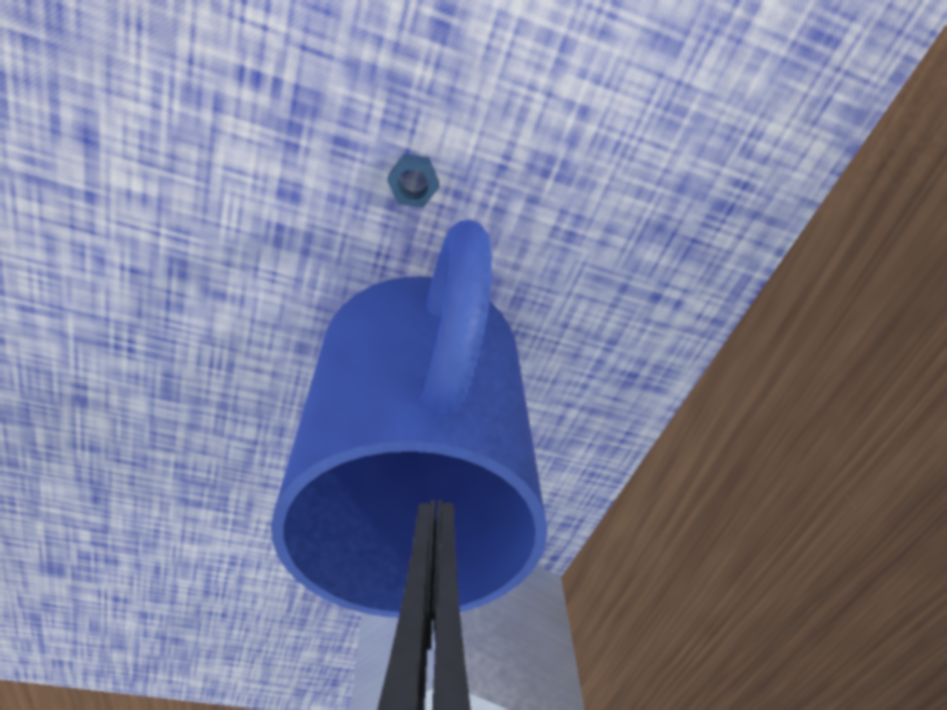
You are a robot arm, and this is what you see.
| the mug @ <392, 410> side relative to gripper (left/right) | left |
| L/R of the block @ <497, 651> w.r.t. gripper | right |
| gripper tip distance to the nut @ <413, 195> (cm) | 9.3 |
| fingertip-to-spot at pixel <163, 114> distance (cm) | 13.1 |
